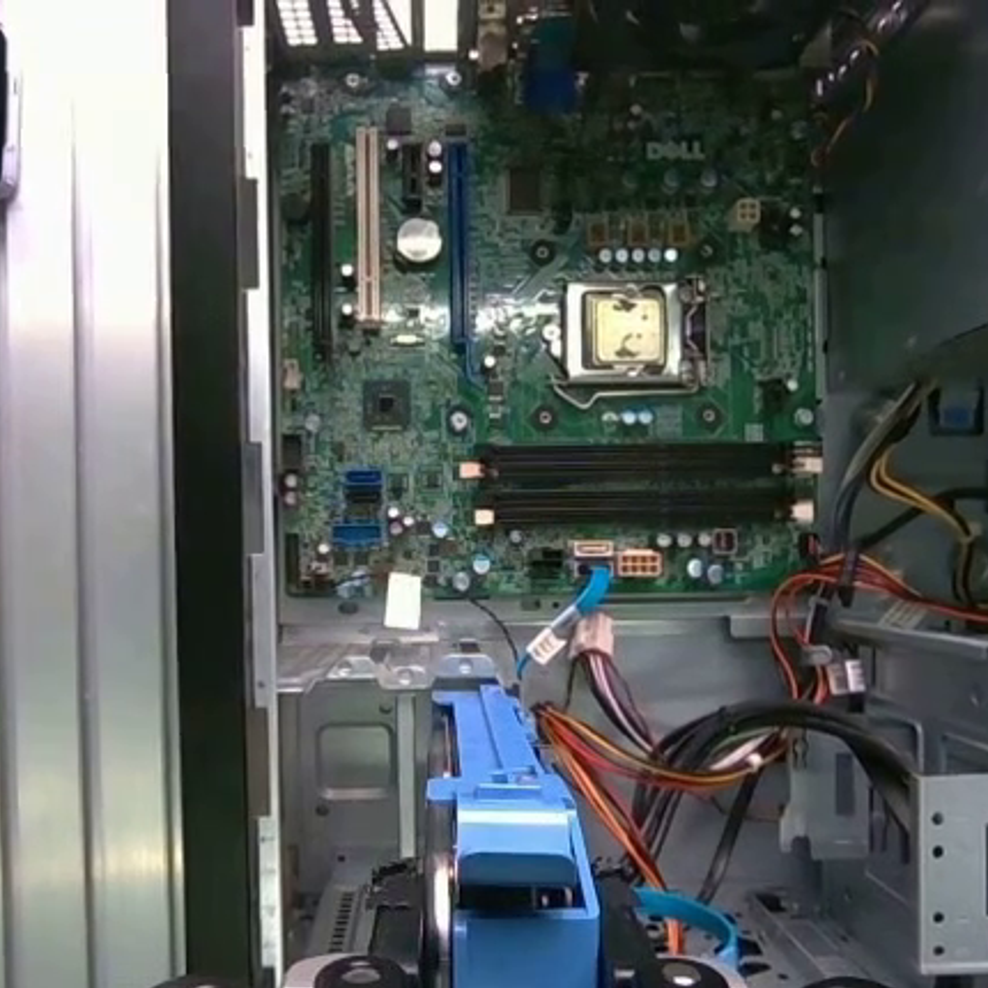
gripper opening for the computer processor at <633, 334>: 67 millimetres
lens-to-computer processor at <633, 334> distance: 413 millimetres
